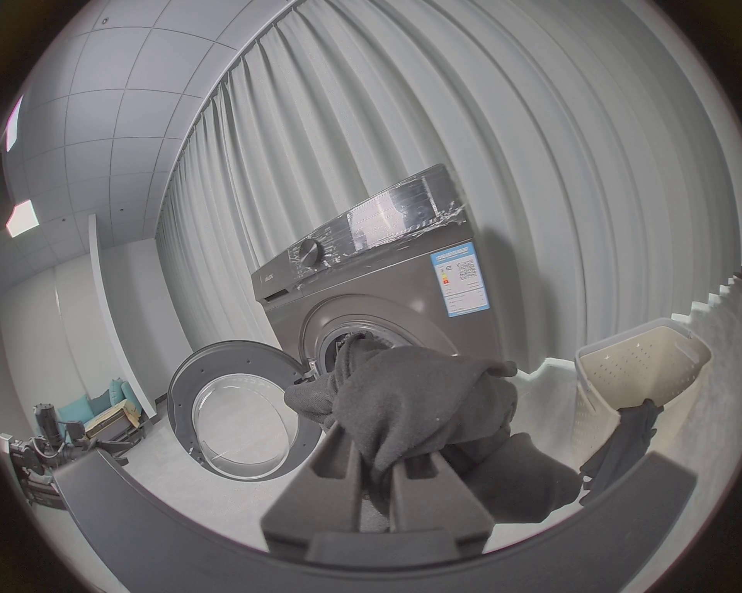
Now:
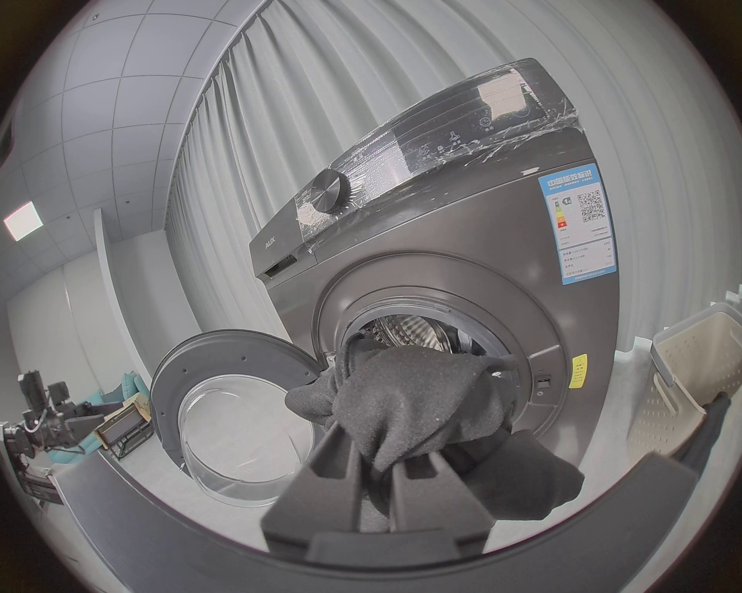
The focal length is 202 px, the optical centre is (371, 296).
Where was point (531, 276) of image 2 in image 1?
[430, 312]
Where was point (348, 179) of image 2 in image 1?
[323, 246]
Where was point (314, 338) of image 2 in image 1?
[300, 347]
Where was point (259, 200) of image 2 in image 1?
[252, 224]
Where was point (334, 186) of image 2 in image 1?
[314, 250]
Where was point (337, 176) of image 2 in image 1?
[316, 244]
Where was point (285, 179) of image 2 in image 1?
[277, 209]
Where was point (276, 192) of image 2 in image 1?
[269, 221]
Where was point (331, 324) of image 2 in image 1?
[313, 337]
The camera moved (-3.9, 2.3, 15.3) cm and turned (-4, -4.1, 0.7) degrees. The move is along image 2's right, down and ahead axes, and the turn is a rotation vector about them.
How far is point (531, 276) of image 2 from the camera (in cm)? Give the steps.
Match in image 1: (430, 312)
Lens distortion: too large to triangulate
Depth ~ 17.5 cm
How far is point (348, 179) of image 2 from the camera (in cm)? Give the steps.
Match in image 1: (323, 246)
Lens distortion: too large to triangulate
Depth ~ 23.3 cm
